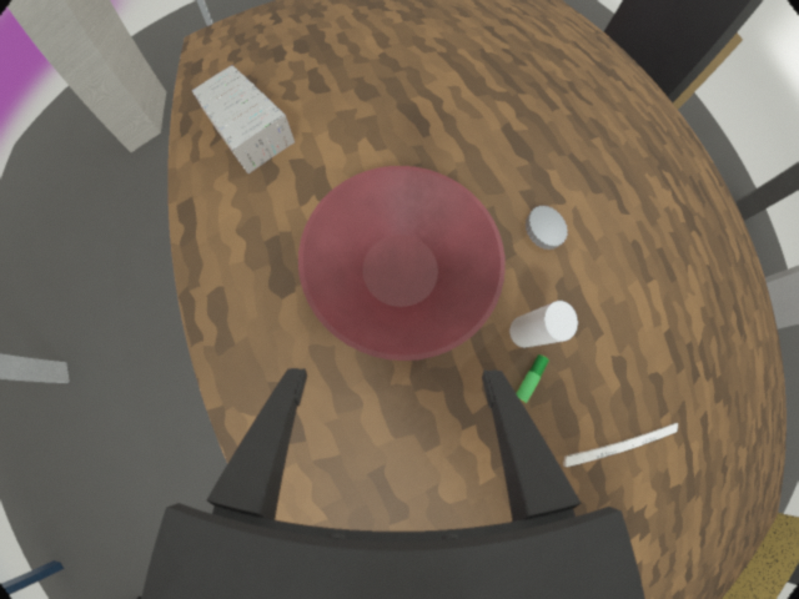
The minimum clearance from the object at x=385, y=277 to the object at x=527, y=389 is 88 millimeters.
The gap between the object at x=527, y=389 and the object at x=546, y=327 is 11 millimeters.
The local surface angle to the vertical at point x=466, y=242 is 45 degrees.
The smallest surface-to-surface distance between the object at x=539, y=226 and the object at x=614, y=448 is 235 millimeters.
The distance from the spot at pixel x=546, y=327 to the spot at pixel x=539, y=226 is 143 millimeters.
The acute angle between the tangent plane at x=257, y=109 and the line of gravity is 90 degrees.
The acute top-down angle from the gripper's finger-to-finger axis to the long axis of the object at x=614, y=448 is 0 degrees.
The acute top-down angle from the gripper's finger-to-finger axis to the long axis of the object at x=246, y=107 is 49 degrees.
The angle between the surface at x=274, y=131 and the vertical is 1 degree.
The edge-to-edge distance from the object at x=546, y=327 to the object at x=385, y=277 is 37 millimeters.
